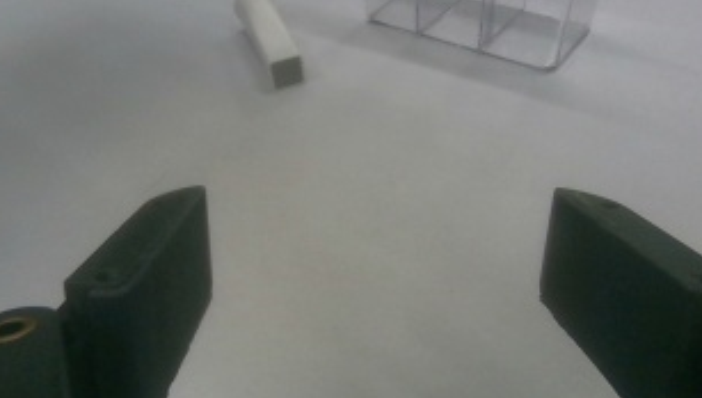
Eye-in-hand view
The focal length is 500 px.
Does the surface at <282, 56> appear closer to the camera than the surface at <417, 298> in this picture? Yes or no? No.
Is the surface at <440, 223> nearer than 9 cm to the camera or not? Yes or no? No.
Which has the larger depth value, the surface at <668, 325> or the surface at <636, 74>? The surface at <636, 74>.
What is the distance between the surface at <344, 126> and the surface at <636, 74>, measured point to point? About 15.5 cm.
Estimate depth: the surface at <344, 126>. About 25.2 cm.
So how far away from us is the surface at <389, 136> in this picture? About 24.4 cm.
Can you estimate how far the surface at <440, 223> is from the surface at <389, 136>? About 5.9 cm.
